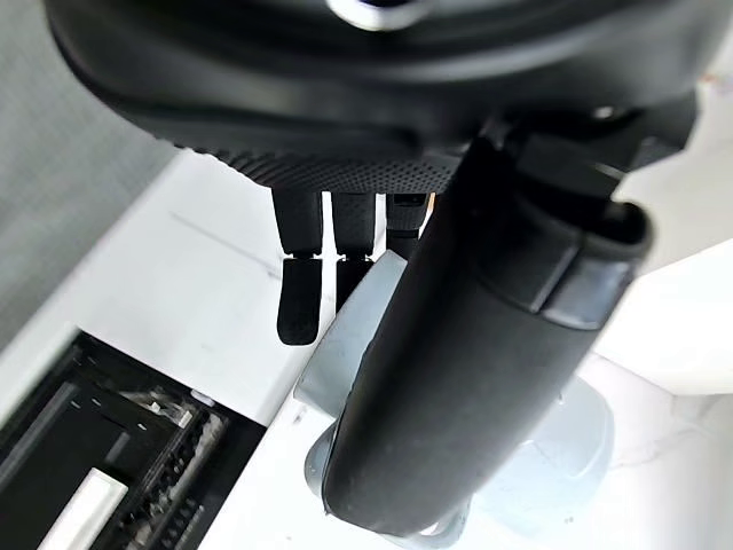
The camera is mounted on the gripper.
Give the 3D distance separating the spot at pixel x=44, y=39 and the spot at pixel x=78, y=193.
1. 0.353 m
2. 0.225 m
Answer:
1
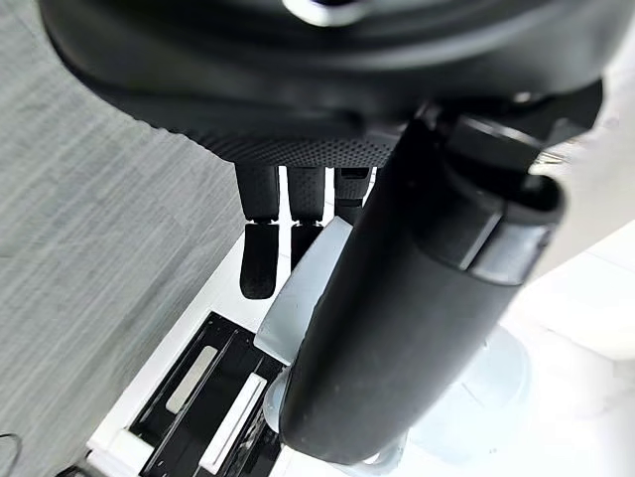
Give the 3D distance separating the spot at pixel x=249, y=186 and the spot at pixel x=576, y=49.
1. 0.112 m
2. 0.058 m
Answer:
1
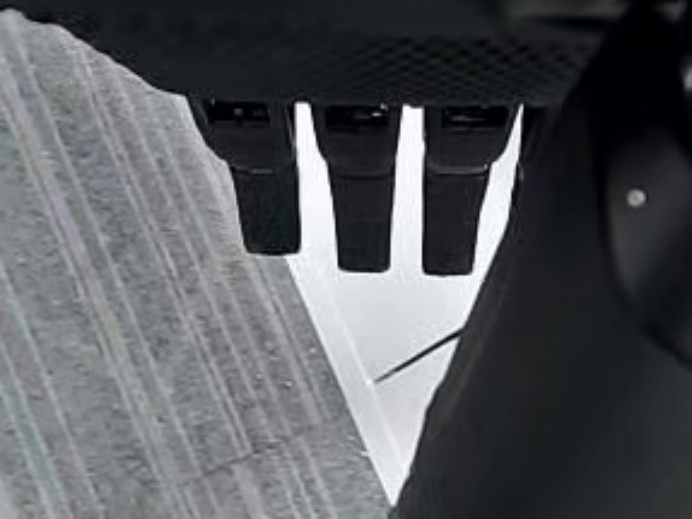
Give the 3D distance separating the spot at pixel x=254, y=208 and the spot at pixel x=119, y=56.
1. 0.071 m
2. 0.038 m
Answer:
1
